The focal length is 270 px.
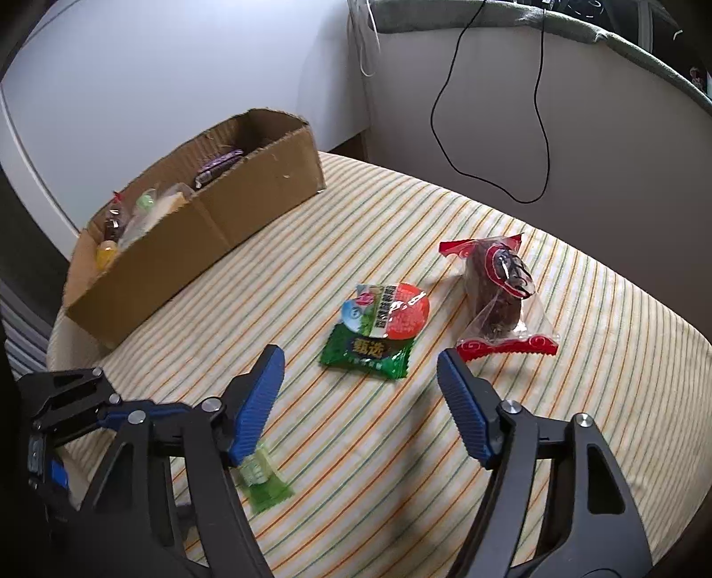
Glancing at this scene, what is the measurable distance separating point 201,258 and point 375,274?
5.24 inches

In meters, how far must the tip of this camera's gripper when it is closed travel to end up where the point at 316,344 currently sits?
0.030

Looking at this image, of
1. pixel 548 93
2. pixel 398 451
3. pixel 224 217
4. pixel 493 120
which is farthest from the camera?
pixel 493 120

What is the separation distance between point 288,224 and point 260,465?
171 mm

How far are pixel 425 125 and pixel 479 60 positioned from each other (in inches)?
7.27

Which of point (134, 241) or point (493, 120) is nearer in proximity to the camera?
point (134, 241)

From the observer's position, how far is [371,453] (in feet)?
0.359

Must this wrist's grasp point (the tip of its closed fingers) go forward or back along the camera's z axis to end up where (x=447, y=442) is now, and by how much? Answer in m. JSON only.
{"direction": "back", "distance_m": 0.023}

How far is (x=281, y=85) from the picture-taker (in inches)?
14.90

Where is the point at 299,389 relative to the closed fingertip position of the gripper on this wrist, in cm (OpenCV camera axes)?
(-3.2, 2.0, 0.5)

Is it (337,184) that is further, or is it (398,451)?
(337,184)

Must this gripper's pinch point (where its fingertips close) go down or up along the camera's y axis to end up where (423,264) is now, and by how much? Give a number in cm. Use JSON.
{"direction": "up", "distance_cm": 4.7}

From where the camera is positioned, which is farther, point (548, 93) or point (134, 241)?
point (548, 93)

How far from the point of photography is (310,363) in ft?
0.464

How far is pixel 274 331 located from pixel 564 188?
508 millimetres

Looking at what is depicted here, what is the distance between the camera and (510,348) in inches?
4.56

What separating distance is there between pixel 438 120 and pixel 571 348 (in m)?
0.465

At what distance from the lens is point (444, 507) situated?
0.287 ft

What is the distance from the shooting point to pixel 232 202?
0.580 feet

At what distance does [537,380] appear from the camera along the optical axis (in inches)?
4.44

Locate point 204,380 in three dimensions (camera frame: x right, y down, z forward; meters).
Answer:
(-0.095, 0.062, 0.142)

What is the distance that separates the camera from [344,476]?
0.104 m

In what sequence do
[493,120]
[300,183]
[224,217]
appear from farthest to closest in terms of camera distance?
1. [493,120]
2. [300,183]
3. [224,217]

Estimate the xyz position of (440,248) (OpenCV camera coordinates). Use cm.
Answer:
(4.7, -1.8, 15.0)

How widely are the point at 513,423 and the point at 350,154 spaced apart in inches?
27.36

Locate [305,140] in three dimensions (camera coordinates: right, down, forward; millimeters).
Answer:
(-40, -107, 186)

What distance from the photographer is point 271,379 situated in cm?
9.8
